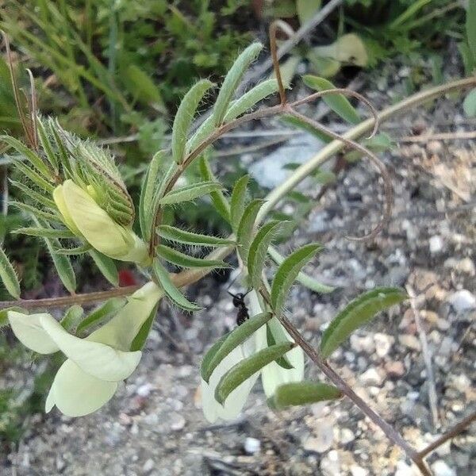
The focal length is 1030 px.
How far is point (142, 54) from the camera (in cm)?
27.7
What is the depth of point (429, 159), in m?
0.253
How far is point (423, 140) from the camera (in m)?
0.254
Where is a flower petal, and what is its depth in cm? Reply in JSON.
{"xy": [92, 353], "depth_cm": 15.4}
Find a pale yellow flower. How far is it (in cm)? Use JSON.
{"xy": [89, 352], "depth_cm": 15.3}
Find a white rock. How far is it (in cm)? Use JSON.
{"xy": [283, 157], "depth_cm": 26.8}
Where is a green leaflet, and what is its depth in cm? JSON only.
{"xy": [149, 193], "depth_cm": 16.9}
